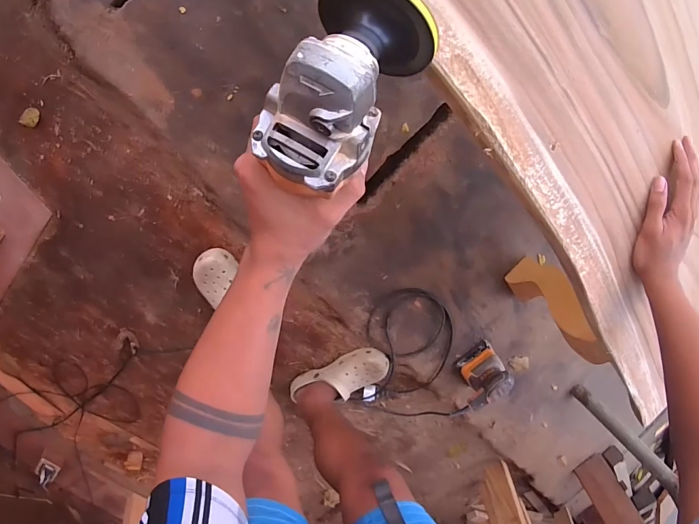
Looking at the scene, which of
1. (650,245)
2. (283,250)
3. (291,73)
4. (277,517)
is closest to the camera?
(291,73)

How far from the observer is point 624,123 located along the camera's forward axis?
31.1 cm

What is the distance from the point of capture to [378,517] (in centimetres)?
54.2

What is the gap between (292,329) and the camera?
965 millimetres

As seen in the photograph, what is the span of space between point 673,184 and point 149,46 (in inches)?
31.47

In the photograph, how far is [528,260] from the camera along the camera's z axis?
92.1 centimetres

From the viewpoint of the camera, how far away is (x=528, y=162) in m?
0.303

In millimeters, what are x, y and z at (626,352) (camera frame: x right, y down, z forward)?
(351, 122, 439)

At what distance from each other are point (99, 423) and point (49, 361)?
0.246 m

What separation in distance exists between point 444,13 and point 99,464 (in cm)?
144.5

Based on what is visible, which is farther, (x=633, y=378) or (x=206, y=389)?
(x=633, y=378)

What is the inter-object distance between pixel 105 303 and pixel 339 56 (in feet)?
3.036

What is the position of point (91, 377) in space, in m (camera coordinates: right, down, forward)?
(-0.708, 0.333, 0.969)

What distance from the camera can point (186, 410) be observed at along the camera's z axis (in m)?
0.310

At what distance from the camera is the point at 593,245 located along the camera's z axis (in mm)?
352

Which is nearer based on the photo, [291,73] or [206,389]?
[291,73]

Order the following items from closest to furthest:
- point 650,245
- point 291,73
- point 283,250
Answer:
1. point 291,73
2. point 283,250
3. point 650,245

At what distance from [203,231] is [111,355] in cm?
46.6

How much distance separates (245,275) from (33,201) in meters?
0.752

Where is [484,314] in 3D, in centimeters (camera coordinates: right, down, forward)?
(32.9, 13.1, 98.4)

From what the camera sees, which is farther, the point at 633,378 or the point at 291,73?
the point at 633,378

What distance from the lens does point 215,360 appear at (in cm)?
32.2

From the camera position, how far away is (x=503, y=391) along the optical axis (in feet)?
3.044
